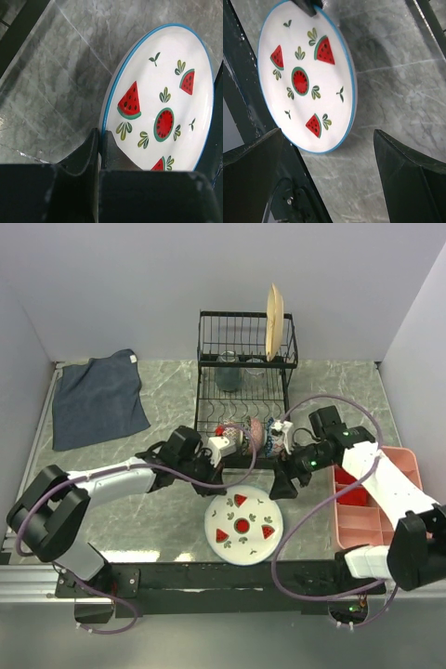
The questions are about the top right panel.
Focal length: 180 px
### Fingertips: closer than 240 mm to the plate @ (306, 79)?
yes

